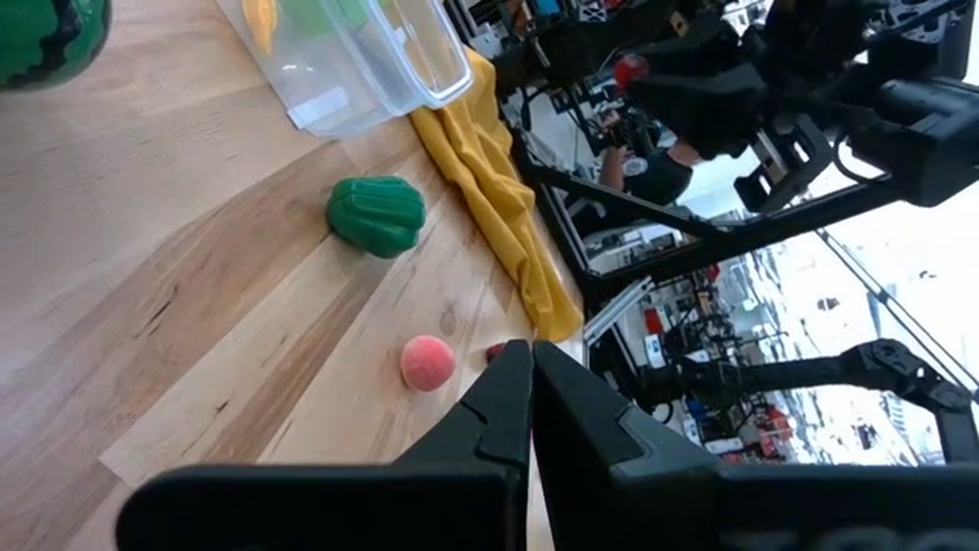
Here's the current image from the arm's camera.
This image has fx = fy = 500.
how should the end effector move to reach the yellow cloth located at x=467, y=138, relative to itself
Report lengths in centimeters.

left 3.9, up 1.9 and forward 43.3

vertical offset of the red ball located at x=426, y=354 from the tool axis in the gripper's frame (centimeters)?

down 9.0

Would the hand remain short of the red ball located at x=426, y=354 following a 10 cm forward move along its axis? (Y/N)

Y

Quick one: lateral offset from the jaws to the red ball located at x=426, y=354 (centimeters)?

left 5.2

